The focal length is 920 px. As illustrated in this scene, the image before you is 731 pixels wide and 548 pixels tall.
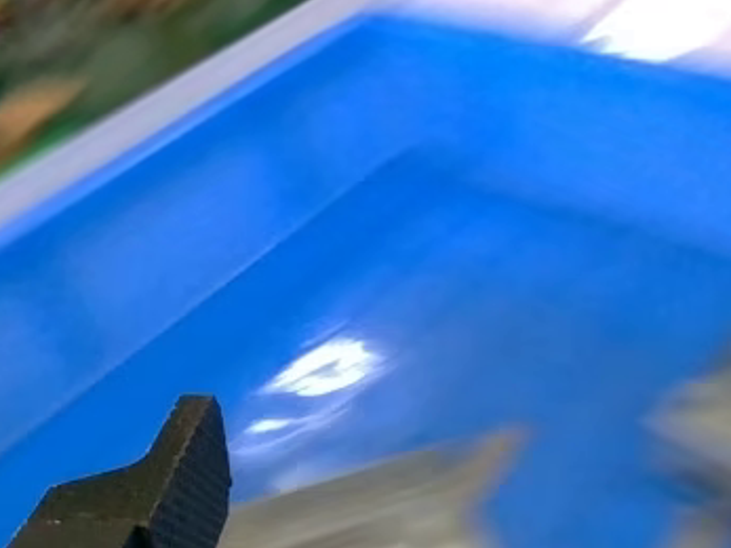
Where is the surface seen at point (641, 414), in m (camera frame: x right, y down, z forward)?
(0.100, 0.051, 0.322)

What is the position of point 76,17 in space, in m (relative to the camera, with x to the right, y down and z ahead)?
(-1.008, -0.894, 3.440)

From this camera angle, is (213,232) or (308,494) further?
(213,232)

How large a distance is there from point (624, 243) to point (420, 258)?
0.300 feet

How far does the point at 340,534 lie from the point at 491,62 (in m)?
0.230

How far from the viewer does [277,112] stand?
0.436 meters

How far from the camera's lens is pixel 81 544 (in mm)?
117

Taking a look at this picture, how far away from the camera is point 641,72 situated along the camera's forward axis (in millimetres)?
374

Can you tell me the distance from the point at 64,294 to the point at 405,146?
0.636 feet

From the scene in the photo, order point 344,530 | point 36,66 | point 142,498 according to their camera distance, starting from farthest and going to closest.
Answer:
point 36,66
point 344,530
point 142,498

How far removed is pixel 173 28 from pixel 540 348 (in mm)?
3259

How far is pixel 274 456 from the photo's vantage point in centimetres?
34.7

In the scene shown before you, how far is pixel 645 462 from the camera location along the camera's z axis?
30.5cm

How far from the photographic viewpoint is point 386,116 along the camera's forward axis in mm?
483

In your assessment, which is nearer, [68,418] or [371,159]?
[68,418]

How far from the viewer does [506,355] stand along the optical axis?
36.1cm

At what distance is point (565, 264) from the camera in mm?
395

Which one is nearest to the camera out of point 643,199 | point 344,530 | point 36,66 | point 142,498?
point 142,498

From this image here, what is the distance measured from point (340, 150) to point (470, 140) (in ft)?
0.213

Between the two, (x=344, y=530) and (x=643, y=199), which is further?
(x=643, y=199)

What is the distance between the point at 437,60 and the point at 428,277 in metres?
0.112

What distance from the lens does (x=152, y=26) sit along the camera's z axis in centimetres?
341.8

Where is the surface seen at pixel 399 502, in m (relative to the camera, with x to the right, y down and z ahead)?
(0.012, 0.081, 0.318)
